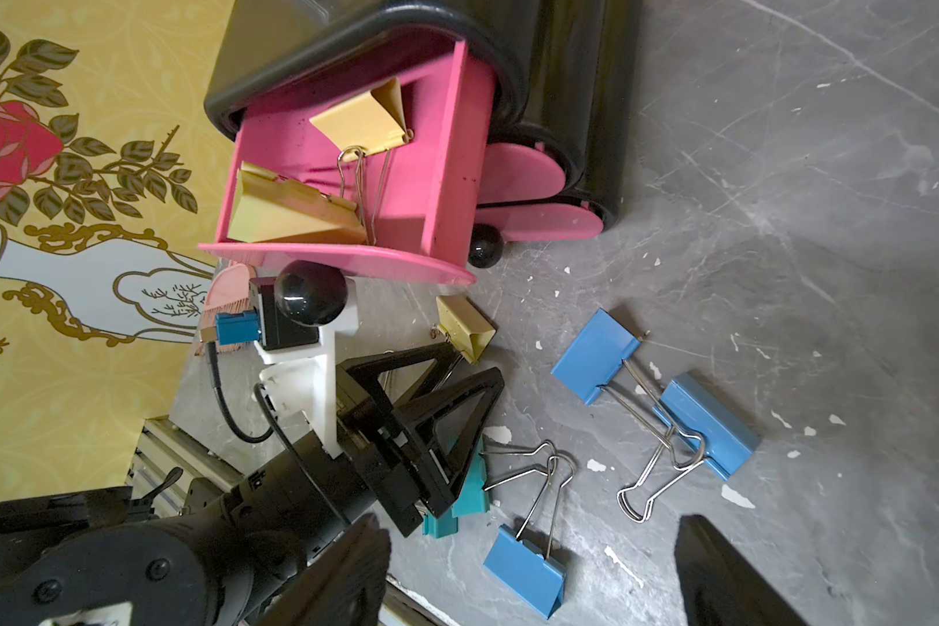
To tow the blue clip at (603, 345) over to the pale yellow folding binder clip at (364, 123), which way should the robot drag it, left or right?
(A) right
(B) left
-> B
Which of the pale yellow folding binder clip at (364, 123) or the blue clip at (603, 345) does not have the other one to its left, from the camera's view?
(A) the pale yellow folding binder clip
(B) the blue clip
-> A
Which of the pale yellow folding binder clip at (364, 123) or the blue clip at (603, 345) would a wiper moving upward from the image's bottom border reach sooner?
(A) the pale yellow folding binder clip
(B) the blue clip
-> B
